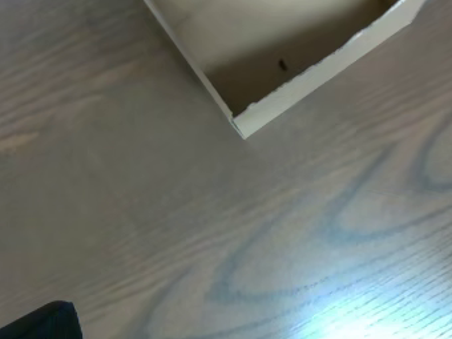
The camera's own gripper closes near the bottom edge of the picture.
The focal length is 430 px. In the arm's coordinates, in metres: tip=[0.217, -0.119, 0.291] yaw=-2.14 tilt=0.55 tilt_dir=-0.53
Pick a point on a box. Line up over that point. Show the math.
Box: pixel (278, 7)
Where the gripper would land: (280, 241)
Error right in the image ≈ -0.003 m
Error up in the image ≈ 0.221 m
Image right, in the arm's axes = (cos(yaw), sin(yaw)) = (cos(-2.14), sin(-2.14)) = (-0.539, -0.842)
Image up, in the arm's axes = (-sin(yaw), cos(yaw)) = (0.842, -0.539)
Move = error right × image right + error up × image up = -0.003 × (-0.539, -0.842) + 0.221 × (0.842, -0.539) = (0.188, -0.117) m
Goal = tip + move = (0.217, -0.119) + (0.188, -0.117) = (0.405, -0.236) m
Distance to move = √(0.188² + (-0.117)²) = 0.221 m
Lined up already (within 0.02 m)? 0.221 ≥ 0.02, so no
